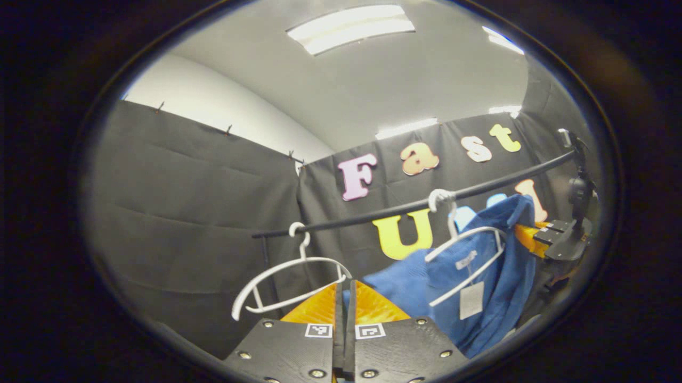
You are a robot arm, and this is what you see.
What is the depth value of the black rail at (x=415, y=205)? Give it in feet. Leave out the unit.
1
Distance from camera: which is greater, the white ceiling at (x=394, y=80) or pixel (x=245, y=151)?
white ceiling at (x=394, y=80)
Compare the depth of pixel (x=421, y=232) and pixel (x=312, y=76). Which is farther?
pixel (x=312, y=76)
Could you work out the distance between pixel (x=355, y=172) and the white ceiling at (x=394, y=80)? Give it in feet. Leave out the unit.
5
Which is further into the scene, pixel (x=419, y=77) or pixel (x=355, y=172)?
pixel (x=419, y=77)
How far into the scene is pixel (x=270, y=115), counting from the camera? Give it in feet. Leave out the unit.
6
